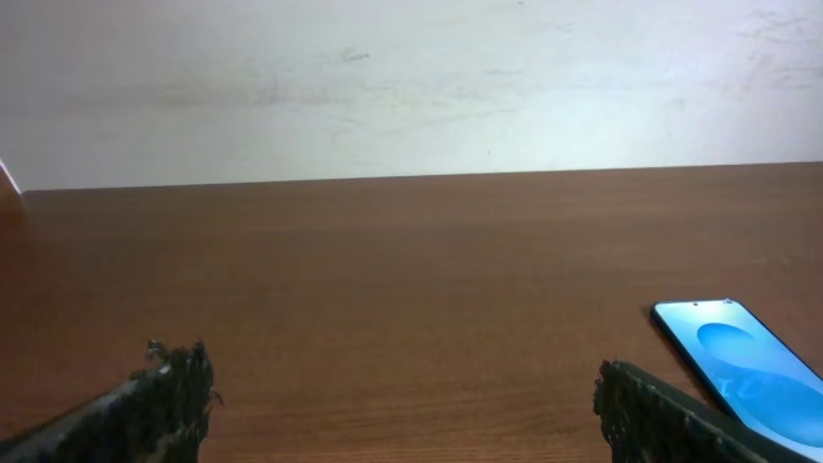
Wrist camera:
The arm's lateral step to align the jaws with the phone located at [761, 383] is 244 millimetres to the right.
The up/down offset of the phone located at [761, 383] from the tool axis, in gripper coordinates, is 149 millimetres down.
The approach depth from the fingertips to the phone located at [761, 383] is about 142 millimetres.
